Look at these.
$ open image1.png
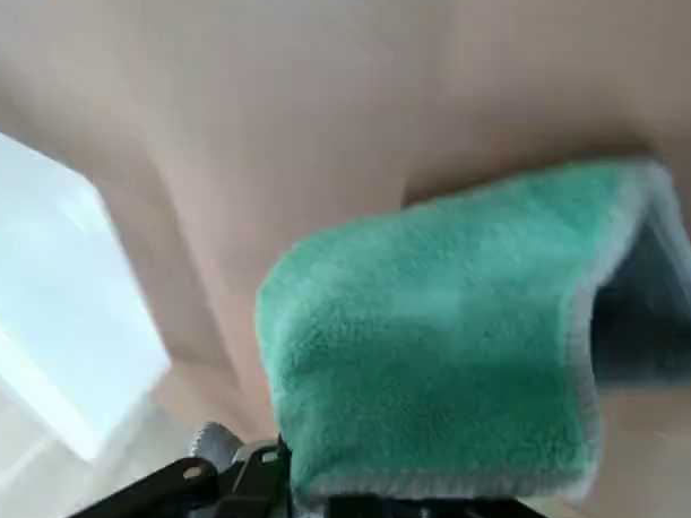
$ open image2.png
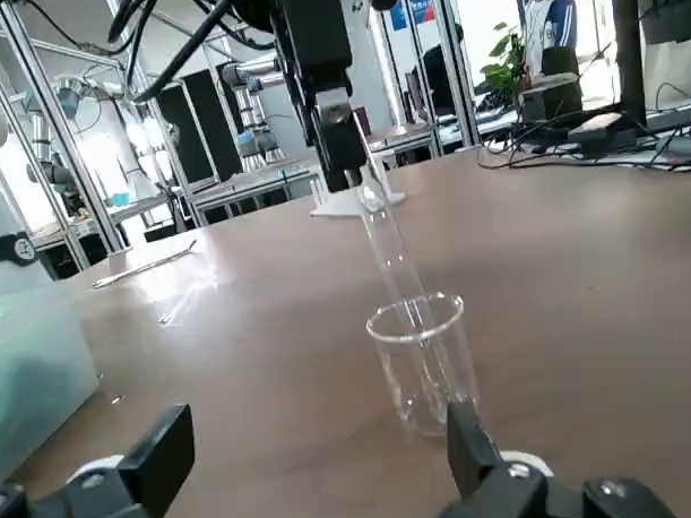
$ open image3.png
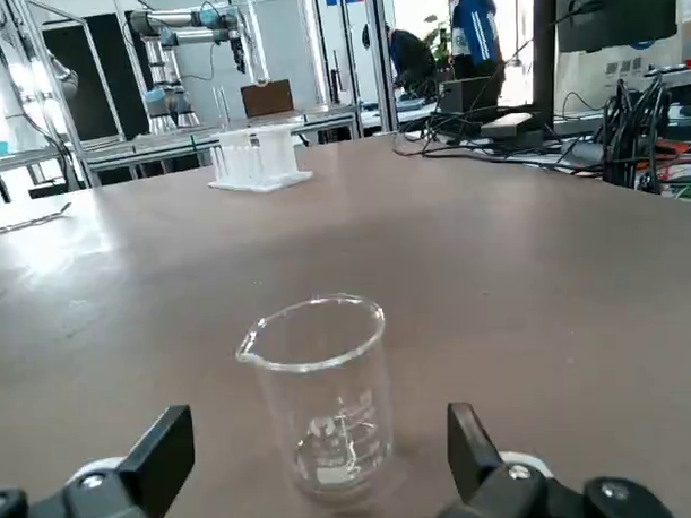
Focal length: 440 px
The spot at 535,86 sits 84.5 cm from the camera.
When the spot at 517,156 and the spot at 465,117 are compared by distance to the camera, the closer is the spot at 517,156.
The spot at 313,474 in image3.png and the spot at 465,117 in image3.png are 87.9 cm apart.
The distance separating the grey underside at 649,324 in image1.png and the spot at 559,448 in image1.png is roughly 5.2 cm.
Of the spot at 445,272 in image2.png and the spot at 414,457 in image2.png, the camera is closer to the spot at 414,457 in image2.png.
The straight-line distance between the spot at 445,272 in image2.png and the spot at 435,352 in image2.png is 19.0 cm.
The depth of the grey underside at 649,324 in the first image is 11.5 cm.
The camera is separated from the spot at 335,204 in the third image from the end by 16.5 cm.
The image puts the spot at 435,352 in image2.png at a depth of 24.5 cm.
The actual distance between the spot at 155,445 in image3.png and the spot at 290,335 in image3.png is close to 15.5 cm.
